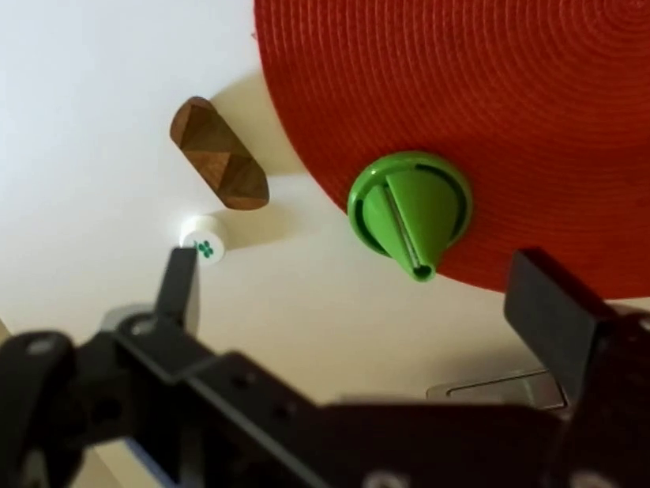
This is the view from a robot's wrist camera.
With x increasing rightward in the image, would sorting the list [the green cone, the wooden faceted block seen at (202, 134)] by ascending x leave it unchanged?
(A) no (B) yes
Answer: (A) no
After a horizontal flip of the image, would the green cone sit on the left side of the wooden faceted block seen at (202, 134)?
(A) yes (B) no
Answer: (A) yes
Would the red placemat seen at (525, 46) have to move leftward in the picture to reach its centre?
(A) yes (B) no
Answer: (A) yes
